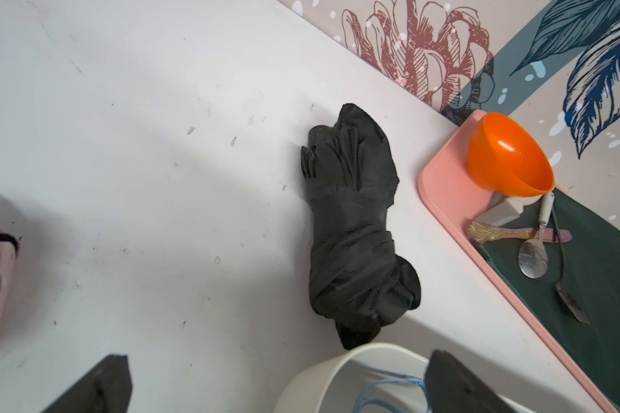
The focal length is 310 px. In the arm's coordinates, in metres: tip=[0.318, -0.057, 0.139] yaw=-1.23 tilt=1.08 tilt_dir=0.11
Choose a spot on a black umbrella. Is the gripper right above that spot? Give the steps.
Black umbrella: at (363, 281)
Going straight down, the gripper lands at: (196, 382)
Offset right in the picture ~ 0.094 m
Offset up in the picture ~ 0.056 m
Picture right, in the arm's axes = (cos(yaw), sin(yaw)) = (cos(-1.23), sin(-1.23)) = (0.334, -0.942)
Picture up, in the arm's axes = (-sin(yaw), cos(yaw)) = (0.942, 0.334)
Move = offset right * picture right + offset up * picture up = 0.094 * (0.334, -0.942) + 0.056 * (0.942, 0.334) = (0.084, -0.070) m
New position = tip + move = (0.318, -0.057) + (0.084, -0.070) = (0.402, -0.127) m
Length of the move = sqrt(0.084**2 + (-0.070)**2) = 0.109 m
Lined up (within 0.02 m)? 0.109 >= 0.02, so no
